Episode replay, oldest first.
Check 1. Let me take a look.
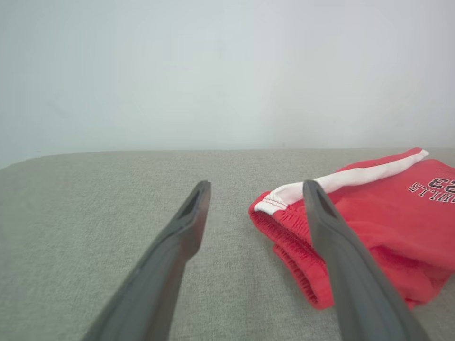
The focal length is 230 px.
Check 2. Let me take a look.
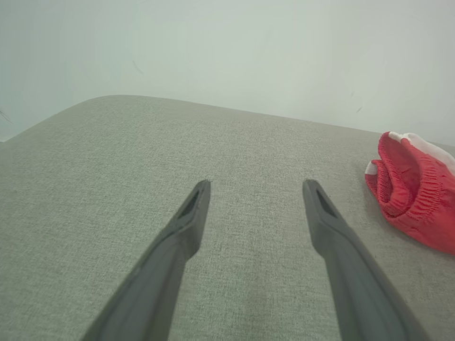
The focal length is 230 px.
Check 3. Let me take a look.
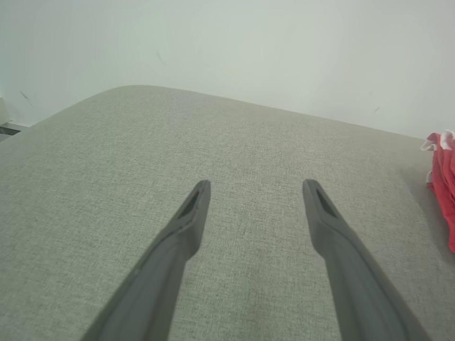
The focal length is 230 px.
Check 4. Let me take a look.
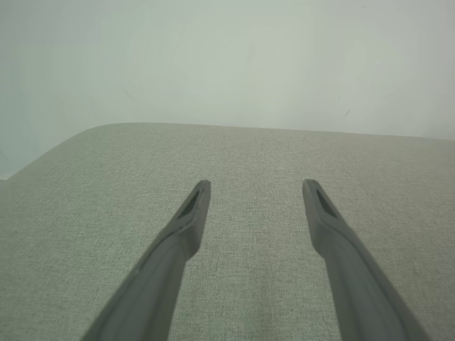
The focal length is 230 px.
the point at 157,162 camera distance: 340 millimetres
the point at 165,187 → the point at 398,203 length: 285 millimetres
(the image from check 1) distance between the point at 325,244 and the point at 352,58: 527 millimetres
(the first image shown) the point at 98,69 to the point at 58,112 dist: 124 millimetres
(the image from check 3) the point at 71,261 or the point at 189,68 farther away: the point at 189,68
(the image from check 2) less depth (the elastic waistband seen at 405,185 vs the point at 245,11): the elastic waistband seen at 405,185
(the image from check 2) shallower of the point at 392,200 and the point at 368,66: the point at 392,200
